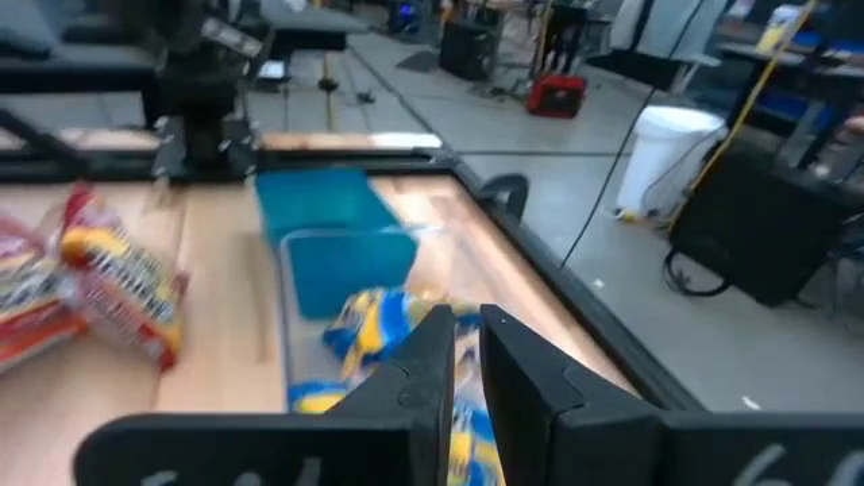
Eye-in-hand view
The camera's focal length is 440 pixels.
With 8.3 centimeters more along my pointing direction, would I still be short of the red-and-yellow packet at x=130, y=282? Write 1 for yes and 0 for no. 1
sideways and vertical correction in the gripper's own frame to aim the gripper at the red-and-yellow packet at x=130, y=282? Left by 22.6 centimeters, down by 8.0 centimeters
